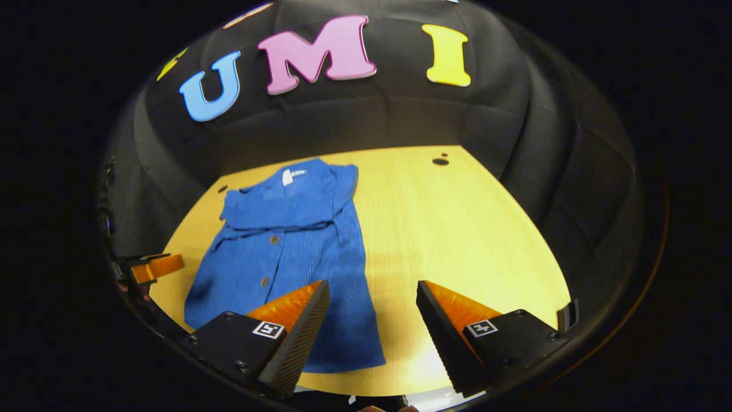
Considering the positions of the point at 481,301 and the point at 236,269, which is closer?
the point at 481,301

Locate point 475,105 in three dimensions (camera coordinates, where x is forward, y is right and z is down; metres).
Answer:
(0.483, 0.407, -0.450)

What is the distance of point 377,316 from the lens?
0.221m

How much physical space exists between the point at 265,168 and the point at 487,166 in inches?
39.40

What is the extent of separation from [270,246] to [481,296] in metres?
0.396

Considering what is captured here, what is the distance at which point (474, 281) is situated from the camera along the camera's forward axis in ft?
0.788

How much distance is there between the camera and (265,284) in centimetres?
25.7

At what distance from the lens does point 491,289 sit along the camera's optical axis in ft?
0.721

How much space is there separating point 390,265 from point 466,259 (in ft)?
0.443

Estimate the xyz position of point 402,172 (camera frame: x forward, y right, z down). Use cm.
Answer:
(51.3, 10.4, -12.6)

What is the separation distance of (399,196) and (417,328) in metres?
0.321

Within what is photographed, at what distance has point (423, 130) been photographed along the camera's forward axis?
590 millimetres

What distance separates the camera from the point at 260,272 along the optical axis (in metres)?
0.277

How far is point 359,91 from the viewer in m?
0.464

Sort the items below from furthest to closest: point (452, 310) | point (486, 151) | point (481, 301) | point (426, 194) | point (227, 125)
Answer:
point (486, 151) > point (227, 125) > point (426, 194) > point (481, 301) > point (452, 310)

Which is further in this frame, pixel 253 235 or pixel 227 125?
pixel 227 125

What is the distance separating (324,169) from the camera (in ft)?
1.825

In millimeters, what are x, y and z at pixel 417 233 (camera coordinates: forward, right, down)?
(337, 97, 49)

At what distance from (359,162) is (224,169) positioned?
645 millimetres

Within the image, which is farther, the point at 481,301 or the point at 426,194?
the point at 426,194

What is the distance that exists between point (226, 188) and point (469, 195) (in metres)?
0.844

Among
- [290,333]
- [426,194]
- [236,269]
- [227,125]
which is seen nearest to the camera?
[290,333]

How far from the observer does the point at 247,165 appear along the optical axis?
0.652 metres
